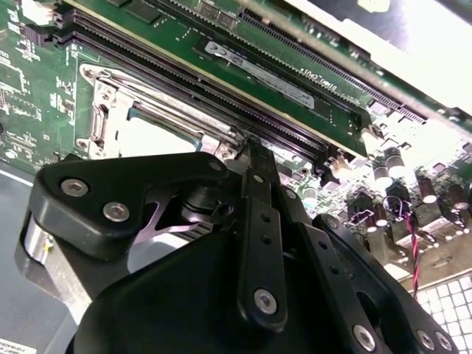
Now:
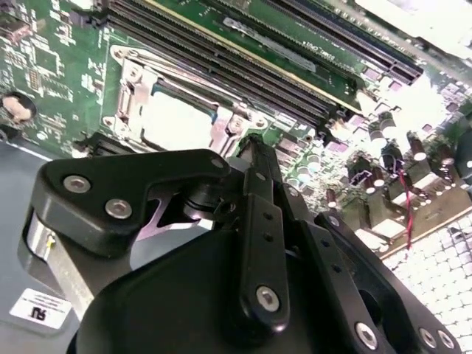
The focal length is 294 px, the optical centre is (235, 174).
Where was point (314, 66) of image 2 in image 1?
[313, 99]
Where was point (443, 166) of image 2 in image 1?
[455, 209]
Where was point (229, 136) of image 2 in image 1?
hidden
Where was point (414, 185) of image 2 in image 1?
[422, 228]
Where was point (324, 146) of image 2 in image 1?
[322, 185]
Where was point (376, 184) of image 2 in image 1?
[378, 223]
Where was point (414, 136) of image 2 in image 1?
[423, 174]
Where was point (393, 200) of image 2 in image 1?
[397, 242]
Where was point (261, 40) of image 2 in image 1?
[250, 69]
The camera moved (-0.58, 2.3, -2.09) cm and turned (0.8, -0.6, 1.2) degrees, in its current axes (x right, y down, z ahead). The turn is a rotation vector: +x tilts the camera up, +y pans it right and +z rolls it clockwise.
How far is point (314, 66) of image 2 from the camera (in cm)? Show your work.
Match in image 1: (313, 99)
Lens distortion: small
Corrected for the turn = (313, 99) rotated by (-0.8, 0.6, -1.2) degrees = (314, 102)
Parallax in y = 102 - 66 = 36 px
Pixels from centre = 102 - 174 = -72 px
Depth = (focal length * move down - pixels from centre * move ahead) / parallax = (294 * 2.3 - (-72) * (-2.09)) / 36 = (676.2 - 150.48) / 36 = 525.72 / 36 = 14.6 cm
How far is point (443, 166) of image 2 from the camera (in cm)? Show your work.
Match in image 1: (455, 209)
Lens distortion: small
Corrected for the turn = (455, 209) rotated by (-0.8, 0.6, -1.2) degrees = (461, 209)
Parallax in y = 209 - 166 = 43 px
Pixels from centre = 209 - 174 = 35 px
Depth = (focal length * move down - pixels from centre * move ahead) / parallax = (294 * 2.3 - 35 * (-2.09)) / 43 = (676.2 - (-73.15)) / 43 = 749.35 / 43 = 17.4 cm
